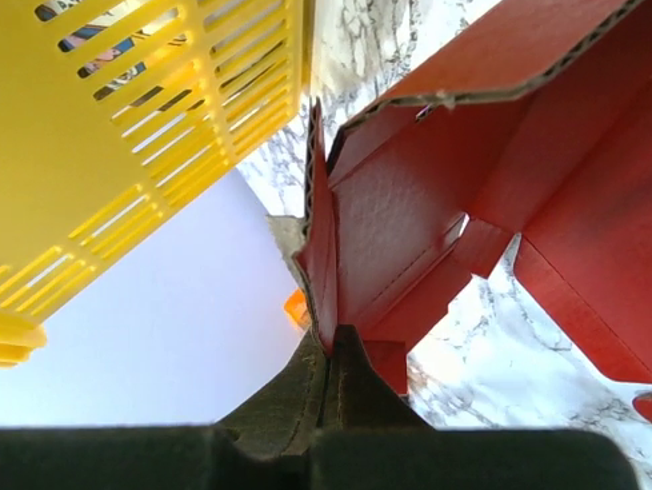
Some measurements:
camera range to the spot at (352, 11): 23 cm.
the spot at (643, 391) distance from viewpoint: 20 cm.
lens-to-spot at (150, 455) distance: 3 cm.
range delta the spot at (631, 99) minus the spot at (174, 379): -62 cm.
